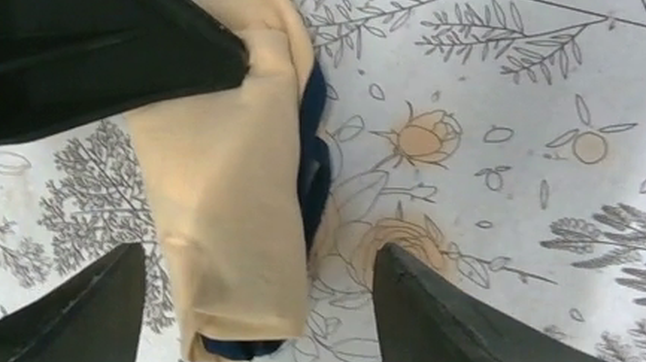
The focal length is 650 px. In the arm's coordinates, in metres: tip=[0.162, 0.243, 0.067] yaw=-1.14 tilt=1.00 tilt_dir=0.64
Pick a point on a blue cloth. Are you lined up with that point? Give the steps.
Blue cloth: pixel (317, 163)
Where the gripper would land, going straight down: (296, 253)
Error right in the picture ~ 0.001 m
Error up in the picture ~ 0.028 m
Picture right, in the arm's axes = (cos(yaw), sin(yaw)) = (cos(-1.14), sin(-1.14)) = (0.418, -0.909)
Picture up, in the arm's axes = (-sin(yaw), cos(yaw)) = (0.909, 0.418)
Move = error right * picture right + error up * picture up = 0.001 * (0.418, -0.909) + 0.028 * (0.909, 0.418) = (0.026, 0.011) m
Goal = tip + move = (0.162, 0.243) + (0.026, 0.011) = (0.188, 0.254) m
Distance to move = sqrt(0.026**2 + 0.011**2) = 0.028 m
Lined up (within 0.02 m)? 0.028 >= 0.02, so no
